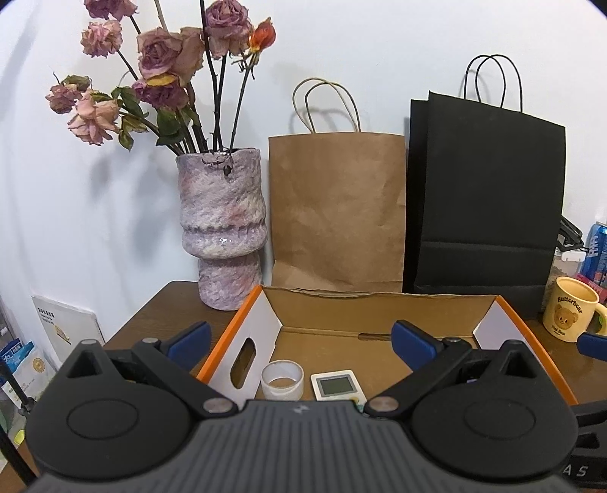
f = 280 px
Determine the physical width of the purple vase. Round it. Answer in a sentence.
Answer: The purple vase is roughly 12 cm across.
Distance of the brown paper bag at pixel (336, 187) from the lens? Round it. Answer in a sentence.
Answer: From the viewpoint of this photo, the brown paper bag at pixel (336, 187) is 39 cm away.
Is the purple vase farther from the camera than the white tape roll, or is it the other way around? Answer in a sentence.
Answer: Of the purple vase and the white tape roll, the more distant from the viewpoint is the purple vase.
